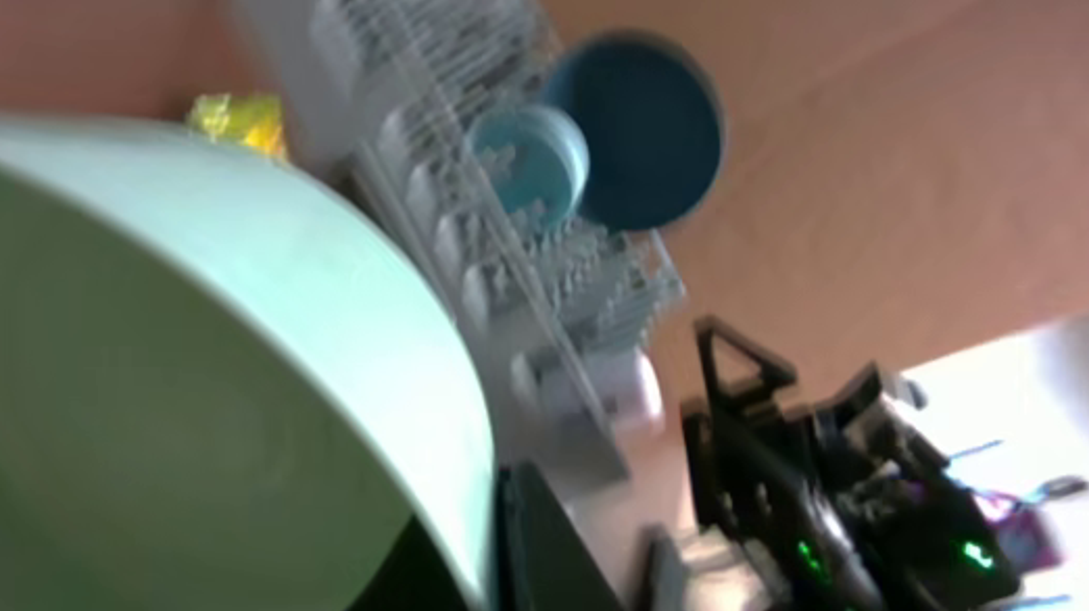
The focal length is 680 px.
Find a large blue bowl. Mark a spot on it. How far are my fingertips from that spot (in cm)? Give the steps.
Where the fingertips would meet: at (480, 494), depth: about 9.5 cm
Large blue bowl: at (628, 84), depth: about 67.0 cm
Forward = object depth - fingertip depth = 67.0 - 9.5 = 57.5 cm
Right of the fingertips: about 14.1 cm
Down from the fingertips: about -20.2 cm
Total distance = sqrt(forward^2 + right^2 + down^2) = sqrt(57.5^2 + 14.1^2 + (-20.2)^2) = 62.6 cm
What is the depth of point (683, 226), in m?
0.967
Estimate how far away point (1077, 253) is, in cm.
81.8
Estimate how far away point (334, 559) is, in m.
0.118
